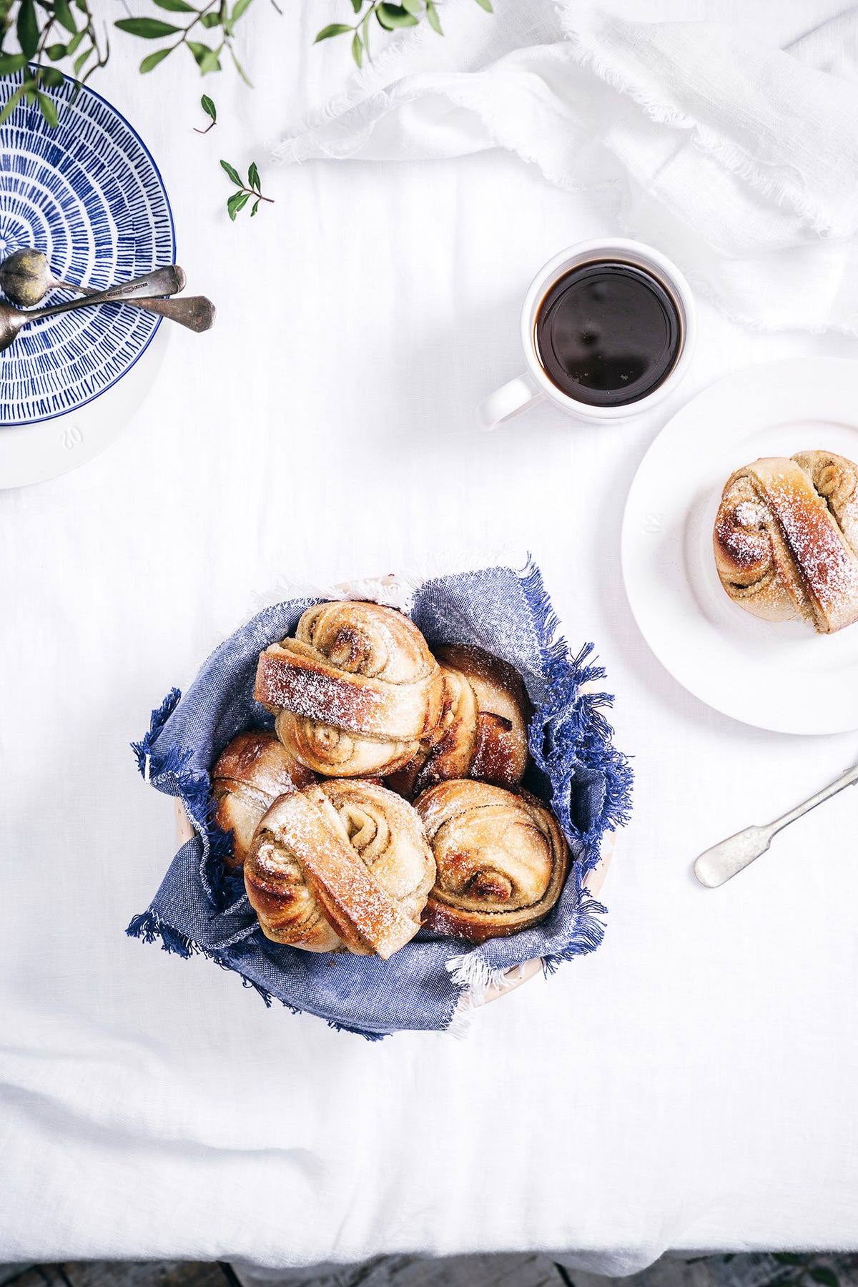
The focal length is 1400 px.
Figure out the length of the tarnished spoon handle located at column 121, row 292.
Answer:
roughly 9.2 cm
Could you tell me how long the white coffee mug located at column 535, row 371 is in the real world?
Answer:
roughly 13.2 cm
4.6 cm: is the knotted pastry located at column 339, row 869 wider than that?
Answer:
yes
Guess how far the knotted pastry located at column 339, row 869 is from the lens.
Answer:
roughly 64.7 cm
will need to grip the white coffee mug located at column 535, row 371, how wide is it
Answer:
roughly 9.2 cm
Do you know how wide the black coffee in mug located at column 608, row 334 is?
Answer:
roughly 7.8 cm
